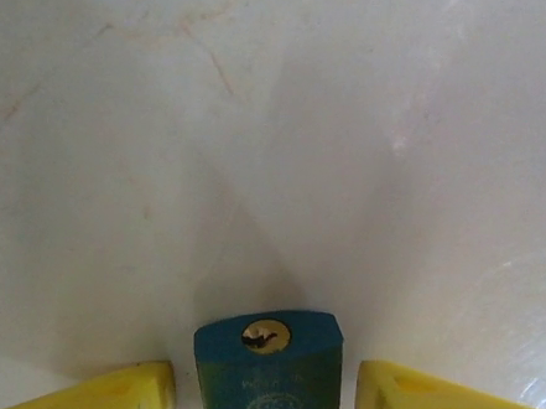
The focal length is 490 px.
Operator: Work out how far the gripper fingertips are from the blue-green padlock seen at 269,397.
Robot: 0.6 inches.
